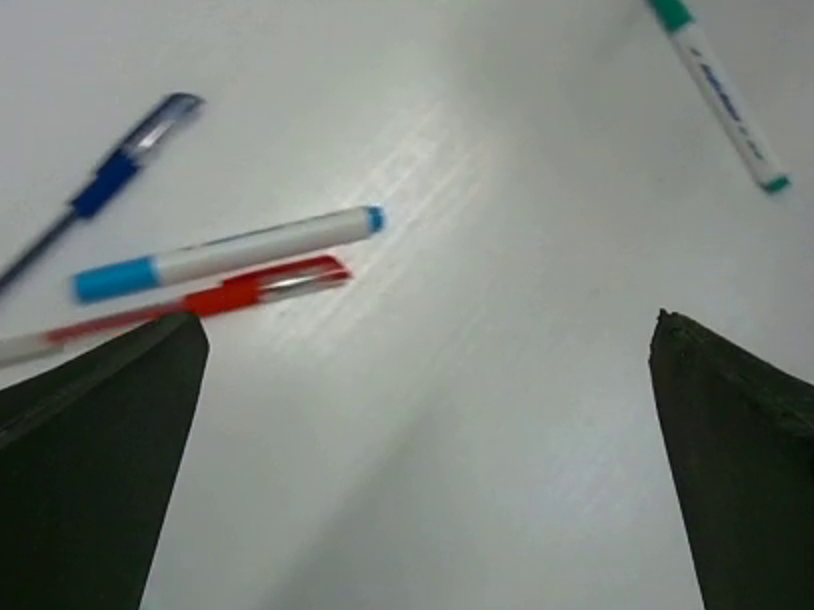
Would you need to slide right to line up with the red pen seen at x=303, y=277? Reply YES or NO.
NO

Give the distance from the end effector fingertips to the blue pen seen at x=131, y=157.
8.2 inches

How much more forward travel do the fingers need to be level with the blue-capped marker seen at x=245, y=251?
4.6 inches

